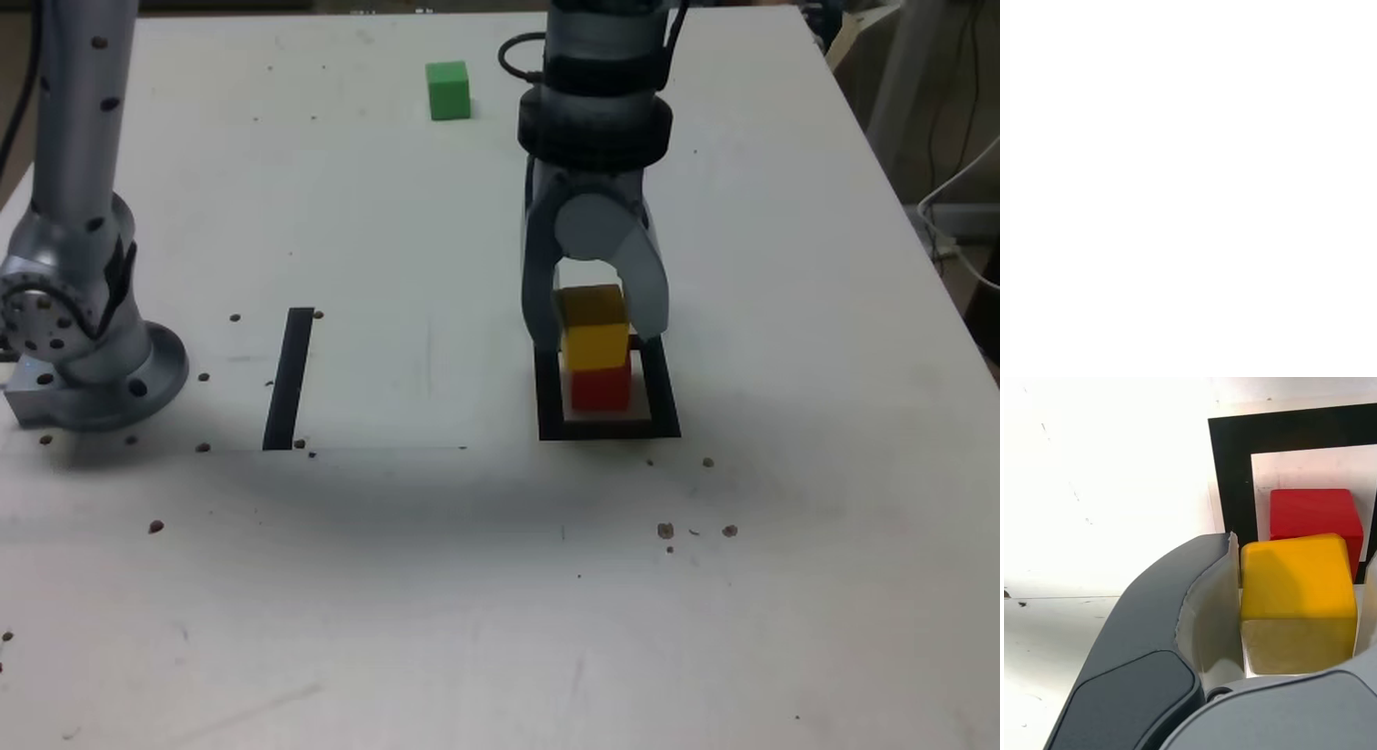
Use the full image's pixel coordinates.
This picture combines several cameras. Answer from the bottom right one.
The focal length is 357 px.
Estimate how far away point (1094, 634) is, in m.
0.271
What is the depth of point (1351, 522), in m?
0.153
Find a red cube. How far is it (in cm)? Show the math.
Position in the image: (1316, 519)
Endpoints: (1270, 533), (1362, 533)
Apparent size = 1362 − 1270 = 92 px
Actual size ≈ 3.9 cm
Depth = focal length × actual size ÷ apparent size = 357 × 3.9 ÷ 92 = 15.1 cm
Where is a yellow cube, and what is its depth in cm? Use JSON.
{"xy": [1298, 596], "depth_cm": 11.8}
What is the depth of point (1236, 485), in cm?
18.0
